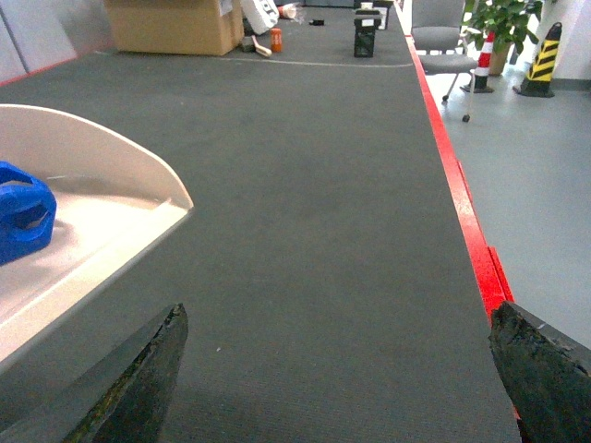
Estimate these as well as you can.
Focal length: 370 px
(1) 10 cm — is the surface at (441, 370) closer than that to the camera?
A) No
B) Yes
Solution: A
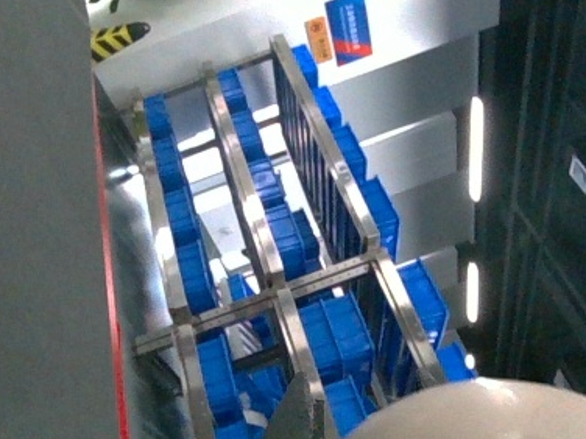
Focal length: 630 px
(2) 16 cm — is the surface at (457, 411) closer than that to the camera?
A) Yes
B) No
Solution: A
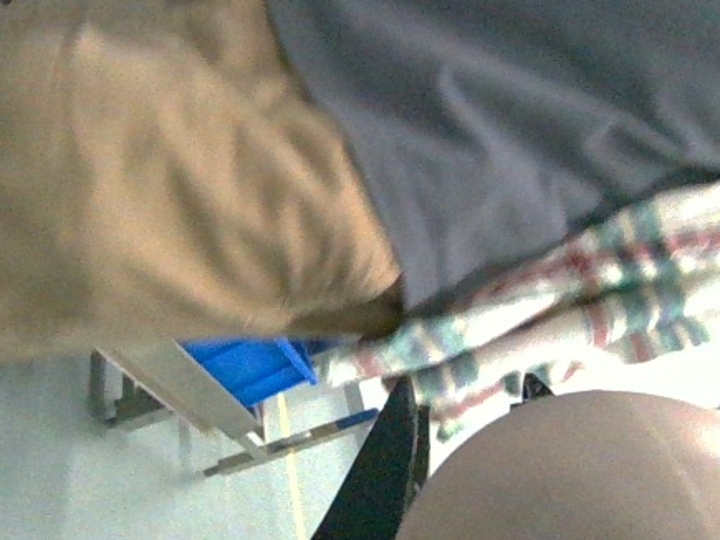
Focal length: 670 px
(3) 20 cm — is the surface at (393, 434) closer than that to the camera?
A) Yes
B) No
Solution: A
